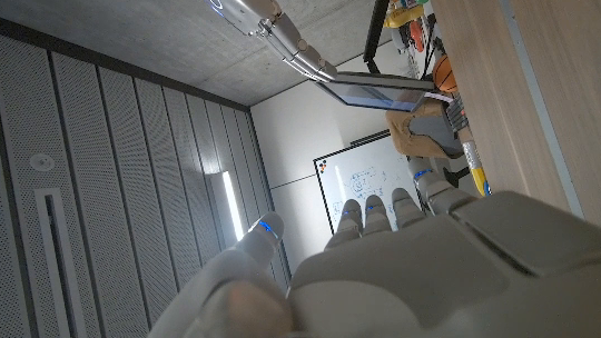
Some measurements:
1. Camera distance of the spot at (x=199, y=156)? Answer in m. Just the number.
1.989
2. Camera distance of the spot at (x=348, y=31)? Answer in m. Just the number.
1.956
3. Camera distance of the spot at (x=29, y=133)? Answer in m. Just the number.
1.131
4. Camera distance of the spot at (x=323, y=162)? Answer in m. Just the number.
2.251
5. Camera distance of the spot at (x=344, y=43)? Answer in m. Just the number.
2.126
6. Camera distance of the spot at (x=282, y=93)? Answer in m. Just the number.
2.712
